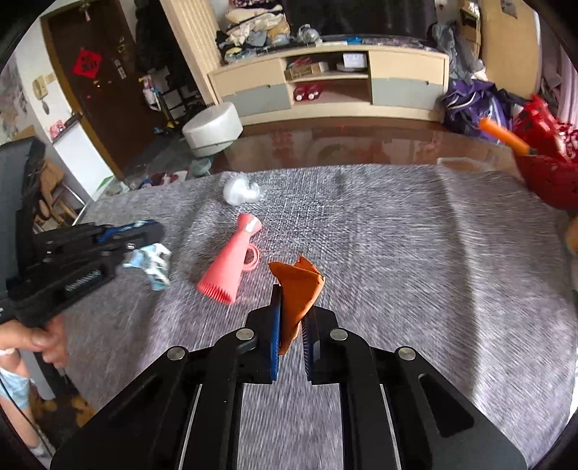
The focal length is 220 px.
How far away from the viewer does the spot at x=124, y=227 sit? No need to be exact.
Maybe 15 cm.
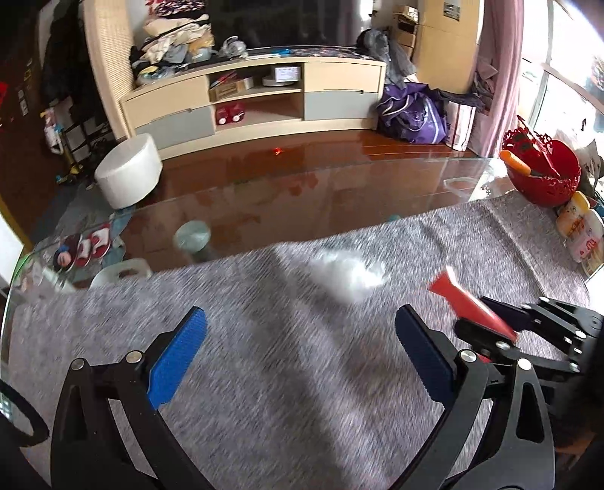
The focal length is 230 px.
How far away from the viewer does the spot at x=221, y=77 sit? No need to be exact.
Maybe 95 cm.
